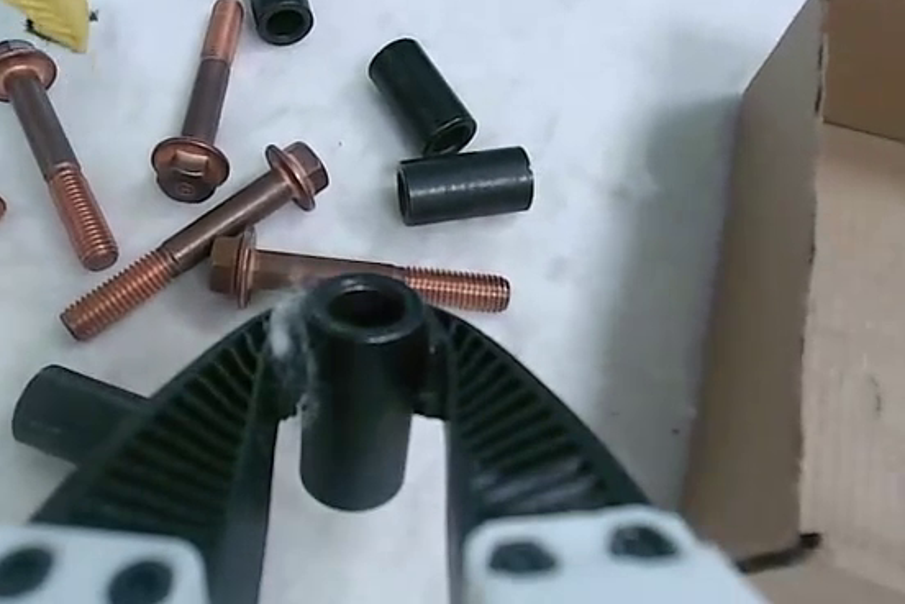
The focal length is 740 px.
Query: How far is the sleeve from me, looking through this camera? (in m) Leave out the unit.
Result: 0.118
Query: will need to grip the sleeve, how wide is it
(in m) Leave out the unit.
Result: 0.028
